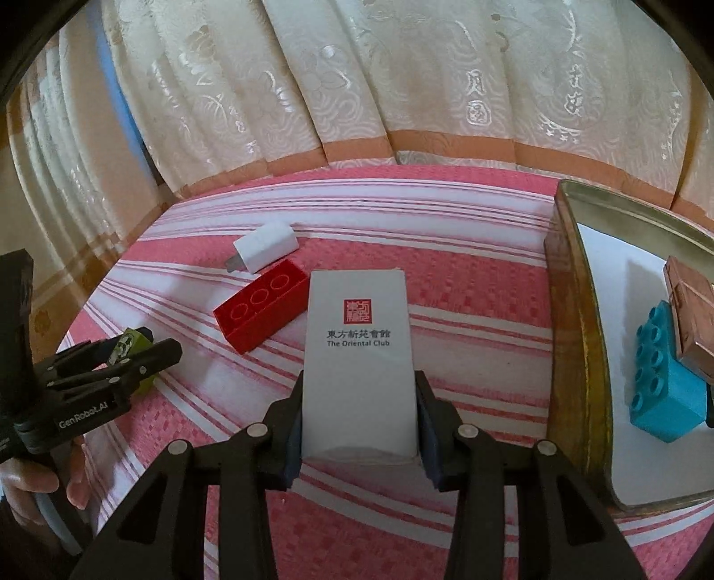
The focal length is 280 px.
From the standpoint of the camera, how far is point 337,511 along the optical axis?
9.4 cm

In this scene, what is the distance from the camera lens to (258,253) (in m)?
0.20

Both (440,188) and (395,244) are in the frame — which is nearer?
(395,244)

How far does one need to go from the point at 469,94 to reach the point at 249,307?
294 millimetres

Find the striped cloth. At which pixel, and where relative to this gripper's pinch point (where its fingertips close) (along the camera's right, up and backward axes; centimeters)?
(468,276), offset (6.8, 5.6, -3.7)

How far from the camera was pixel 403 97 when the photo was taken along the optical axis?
25.1 cm

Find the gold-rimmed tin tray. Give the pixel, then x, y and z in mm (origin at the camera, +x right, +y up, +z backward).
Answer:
[580,357], at (84, -19, -78)

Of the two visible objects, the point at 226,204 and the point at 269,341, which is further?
the point at 226,204

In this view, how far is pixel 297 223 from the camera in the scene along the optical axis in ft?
0.83

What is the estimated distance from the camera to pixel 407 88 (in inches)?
9.37

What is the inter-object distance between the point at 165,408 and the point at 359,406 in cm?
14.6

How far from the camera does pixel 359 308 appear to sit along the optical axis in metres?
0.11

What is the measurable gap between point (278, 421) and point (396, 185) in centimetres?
25.7

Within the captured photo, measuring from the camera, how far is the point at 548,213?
0.20m

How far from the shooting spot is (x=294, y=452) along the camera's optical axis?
7.7 cm

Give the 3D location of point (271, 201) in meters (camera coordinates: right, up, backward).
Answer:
(-0.110, 0.130, -0.308)

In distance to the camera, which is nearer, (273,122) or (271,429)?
(271,429)

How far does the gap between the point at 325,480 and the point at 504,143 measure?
34.6 cm

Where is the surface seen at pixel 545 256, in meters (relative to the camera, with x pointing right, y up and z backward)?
(0.134, 0.037, -0.164)
